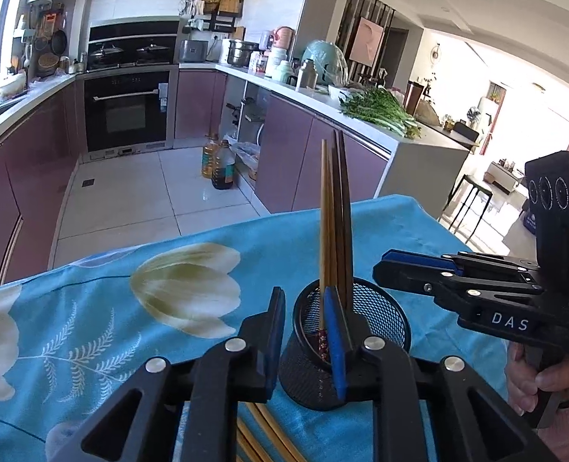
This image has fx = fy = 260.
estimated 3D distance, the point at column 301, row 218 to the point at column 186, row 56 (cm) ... 223
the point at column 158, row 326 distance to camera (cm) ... 23
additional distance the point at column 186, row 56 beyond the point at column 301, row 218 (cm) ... 141
